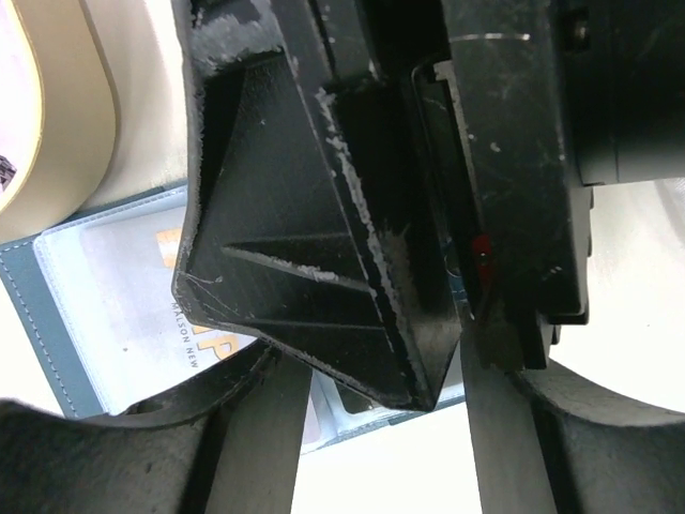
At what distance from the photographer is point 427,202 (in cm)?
6.8

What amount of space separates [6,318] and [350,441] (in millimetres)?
123

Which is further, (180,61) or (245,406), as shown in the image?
(180,61)

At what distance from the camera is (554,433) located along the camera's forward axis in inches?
2.40

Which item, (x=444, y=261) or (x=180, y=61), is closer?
(x=444, y=261)

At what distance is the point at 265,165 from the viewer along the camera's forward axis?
0.080 meters

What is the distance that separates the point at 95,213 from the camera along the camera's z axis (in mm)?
149

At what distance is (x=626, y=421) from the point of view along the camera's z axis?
5.6 cm

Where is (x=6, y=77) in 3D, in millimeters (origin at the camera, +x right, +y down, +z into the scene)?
(-97, -52, 145)

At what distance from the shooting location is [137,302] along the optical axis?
0.150 meters

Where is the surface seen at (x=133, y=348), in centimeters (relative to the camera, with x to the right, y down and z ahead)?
(-6.6, 2.9, 15.3)

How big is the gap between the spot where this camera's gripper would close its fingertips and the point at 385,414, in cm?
3.6

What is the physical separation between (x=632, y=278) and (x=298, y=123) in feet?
0.457

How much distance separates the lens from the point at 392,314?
0.212ft

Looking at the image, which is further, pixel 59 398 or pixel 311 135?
pixel 59 398

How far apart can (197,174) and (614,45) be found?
6.8cm

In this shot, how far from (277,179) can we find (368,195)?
0.028 m

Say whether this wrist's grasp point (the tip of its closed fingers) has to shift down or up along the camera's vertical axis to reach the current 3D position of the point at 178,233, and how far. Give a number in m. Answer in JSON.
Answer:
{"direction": "up", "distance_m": 0.026}

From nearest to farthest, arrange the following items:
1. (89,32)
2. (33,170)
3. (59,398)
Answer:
(33,170)
(89,32)
(59,398)

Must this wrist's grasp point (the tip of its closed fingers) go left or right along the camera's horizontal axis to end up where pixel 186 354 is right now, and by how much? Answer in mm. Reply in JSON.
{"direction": "left", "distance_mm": 63}

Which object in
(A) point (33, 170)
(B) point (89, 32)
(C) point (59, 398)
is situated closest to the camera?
(A) point (33, 170)

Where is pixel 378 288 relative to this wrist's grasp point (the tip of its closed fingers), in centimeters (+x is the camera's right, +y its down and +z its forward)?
(-0.9, -1.5, -8.5)

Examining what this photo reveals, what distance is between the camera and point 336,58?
49 mm

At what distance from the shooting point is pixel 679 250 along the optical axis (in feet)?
0.498

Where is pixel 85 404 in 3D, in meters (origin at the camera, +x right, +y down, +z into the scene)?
(-0.086, 0.050, 0.165)

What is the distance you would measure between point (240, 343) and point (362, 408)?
46 millimetres

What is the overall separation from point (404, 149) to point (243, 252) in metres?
0.044
